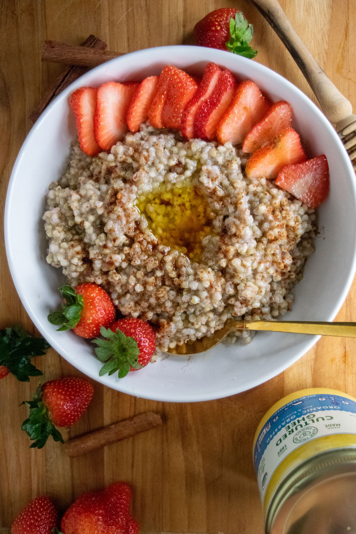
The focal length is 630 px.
object width the whole strawberry at (56, 408)	3.1 cm
the melted ghee pool at (178, 217) grip opening	4.5 cm
camera range to the cinnamon stick at (113, 433)	40.5 cm
